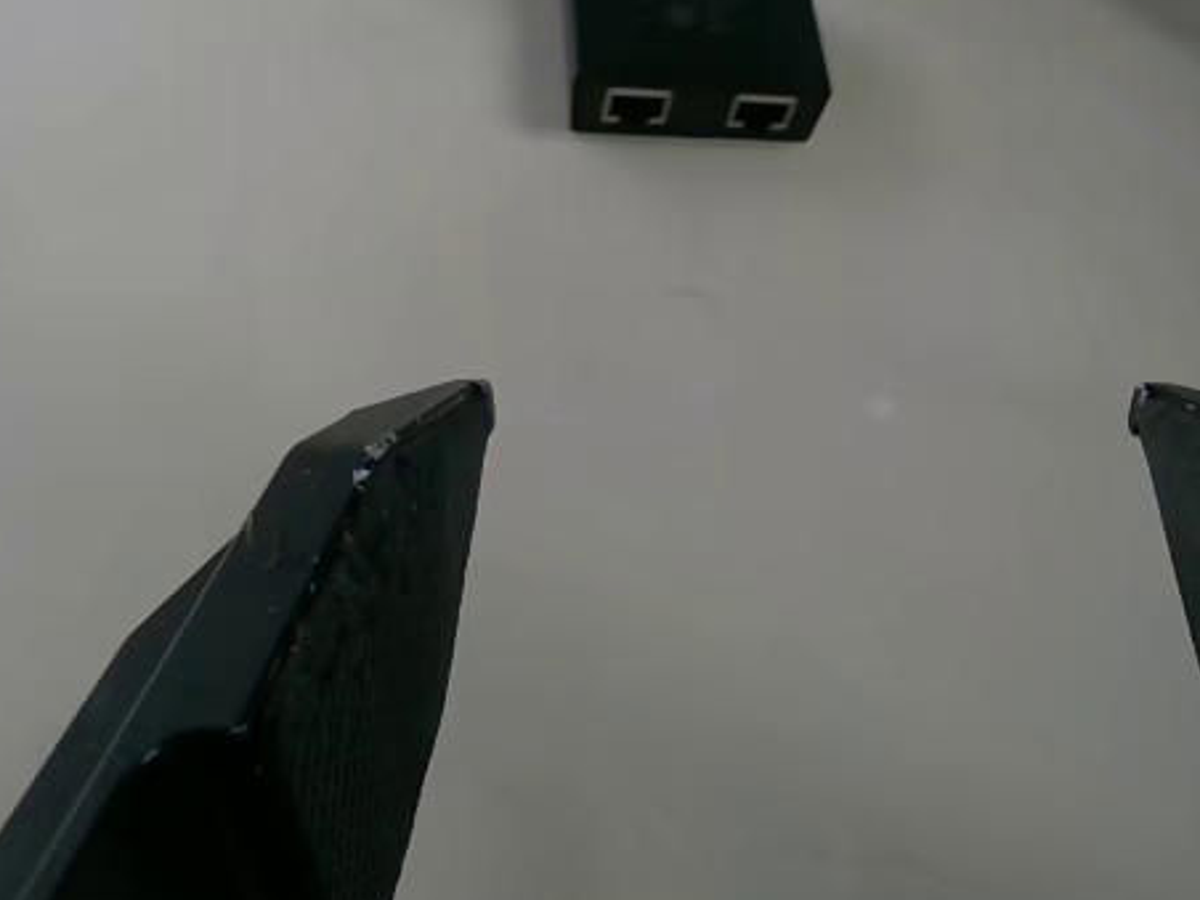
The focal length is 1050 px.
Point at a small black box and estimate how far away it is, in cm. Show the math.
Pixel: (694, 41)
Opposite edges: (573, 30), (820, 40)
Size in the image = √((820 - 573)² + (40 - 30)²) = 247 px
True size ≈ 4.8 cm
Depth = focal length · true size / size in the image = 1050 · 4.8 / 247 = 20.4 cm
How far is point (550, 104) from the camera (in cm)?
20.2
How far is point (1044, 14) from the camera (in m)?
0.248
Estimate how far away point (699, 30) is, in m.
0.200
